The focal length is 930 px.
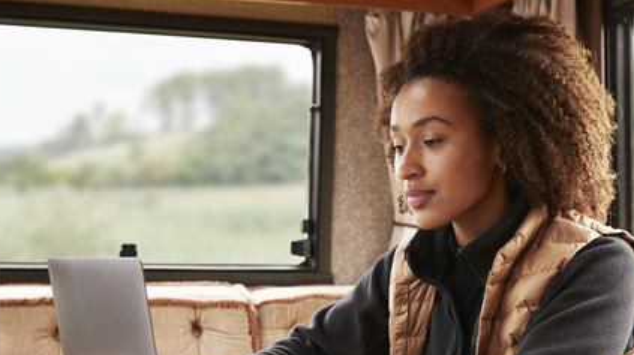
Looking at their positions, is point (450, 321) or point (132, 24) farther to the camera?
point (132, 24)

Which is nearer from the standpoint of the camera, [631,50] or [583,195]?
[583,195]

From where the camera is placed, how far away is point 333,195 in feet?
9.83

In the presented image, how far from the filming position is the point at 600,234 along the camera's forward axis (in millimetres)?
1379

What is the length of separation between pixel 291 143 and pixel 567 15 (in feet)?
3.41

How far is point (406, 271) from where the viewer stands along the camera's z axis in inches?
63.7

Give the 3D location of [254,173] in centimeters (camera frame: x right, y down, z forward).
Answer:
(-20, -1, 308)

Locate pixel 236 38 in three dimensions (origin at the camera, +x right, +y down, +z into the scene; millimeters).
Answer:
(-255, -442, 3008)

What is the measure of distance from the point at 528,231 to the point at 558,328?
0.73 ft

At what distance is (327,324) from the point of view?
1.75 m

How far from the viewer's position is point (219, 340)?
2.39 metres

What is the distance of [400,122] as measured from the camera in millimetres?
1640

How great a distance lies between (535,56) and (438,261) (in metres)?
0.40

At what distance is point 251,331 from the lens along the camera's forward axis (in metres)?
2.43

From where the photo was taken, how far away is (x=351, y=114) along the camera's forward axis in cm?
301

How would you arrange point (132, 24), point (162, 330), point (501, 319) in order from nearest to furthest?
point (501, 319)
point (162, 330)
point (132, 24)

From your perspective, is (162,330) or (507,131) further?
(162,330)

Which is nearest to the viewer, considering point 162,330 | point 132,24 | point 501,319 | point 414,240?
point 501,319

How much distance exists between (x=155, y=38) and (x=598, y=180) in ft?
5.81

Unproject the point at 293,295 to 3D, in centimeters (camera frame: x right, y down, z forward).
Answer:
(-6, 32, 254)

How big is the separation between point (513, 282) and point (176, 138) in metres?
1.81

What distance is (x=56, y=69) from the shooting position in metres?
2.92

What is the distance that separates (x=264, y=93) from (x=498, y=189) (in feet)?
5.11
